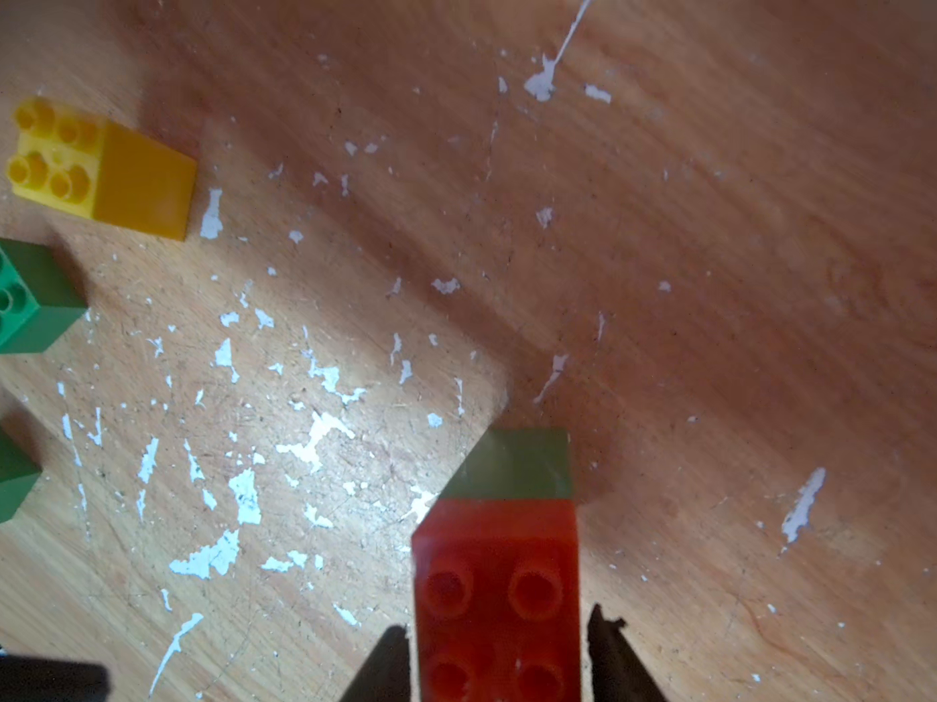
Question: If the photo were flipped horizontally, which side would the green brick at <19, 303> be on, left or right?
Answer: right

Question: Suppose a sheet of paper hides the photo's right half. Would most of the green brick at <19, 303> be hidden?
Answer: no

